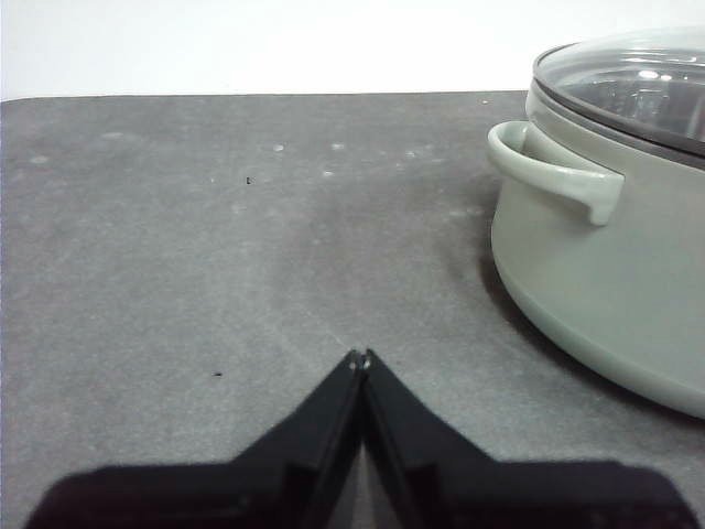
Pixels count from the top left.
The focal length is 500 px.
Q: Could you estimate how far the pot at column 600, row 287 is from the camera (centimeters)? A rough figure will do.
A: The camera is 24 centimeters from the pot at column 600, row 287.
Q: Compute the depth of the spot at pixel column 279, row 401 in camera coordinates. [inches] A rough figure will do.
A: 10 inches or so.
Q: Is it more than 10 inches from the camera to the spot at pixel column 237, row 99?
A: Yes
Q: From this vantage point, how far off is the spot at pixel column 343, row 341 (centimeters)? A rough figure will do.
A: It's roughly 30 centimeters from the lens.
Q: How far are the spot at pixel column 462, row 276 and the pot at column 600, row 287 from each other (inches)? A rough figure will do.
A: Around 5 inches, point to point.
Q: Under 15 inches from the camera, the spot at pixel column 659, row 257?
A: Yes
